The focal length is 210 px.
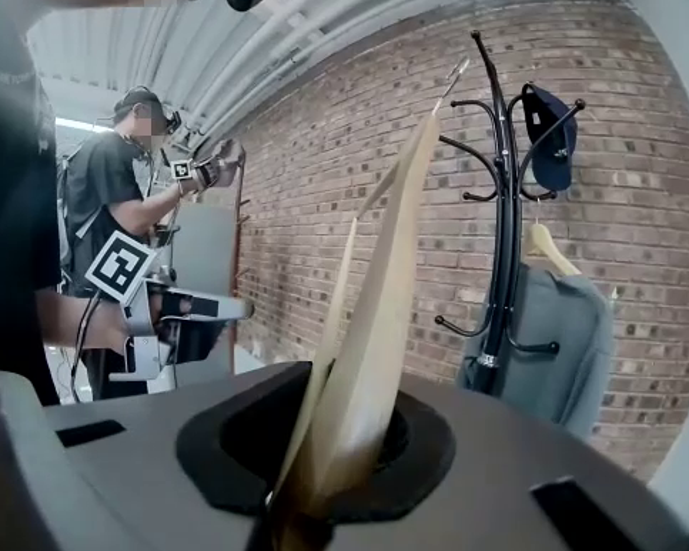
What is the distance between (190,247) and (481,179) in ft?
5.514

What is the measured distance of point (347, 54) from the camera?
0.931 metres

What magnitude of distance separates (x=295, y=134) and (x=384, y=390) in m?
1.518

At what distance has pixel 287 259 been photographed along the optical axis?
50.12 inches

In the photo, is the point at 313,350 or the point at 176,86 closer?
the point at 313,350

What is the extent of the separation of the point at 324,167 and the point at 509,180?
916mm

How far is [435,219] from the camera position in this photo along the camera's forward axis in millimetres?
769

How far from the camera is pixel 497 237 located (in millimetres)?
427

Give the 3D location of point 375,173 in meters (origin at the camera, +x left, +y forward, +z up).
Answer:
(-0.148, 0.902, 0.456)

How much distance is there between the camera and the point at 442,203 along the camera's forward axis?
749 millimetres

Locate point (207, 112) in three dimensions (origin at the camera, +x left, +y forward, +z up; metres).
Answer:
(1.321, 1.503, 1.587)

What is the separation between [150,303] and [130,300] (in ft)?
0.074

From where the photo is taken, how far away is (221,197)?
1.842 meters

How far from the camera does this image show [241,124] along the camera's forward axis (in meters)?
1.679

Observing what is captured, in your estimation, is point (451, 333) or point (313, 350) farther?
point (313, 350)

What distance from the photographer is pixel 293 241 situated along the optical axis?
1.240 metres

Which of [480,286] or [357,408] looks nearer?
[357,408]
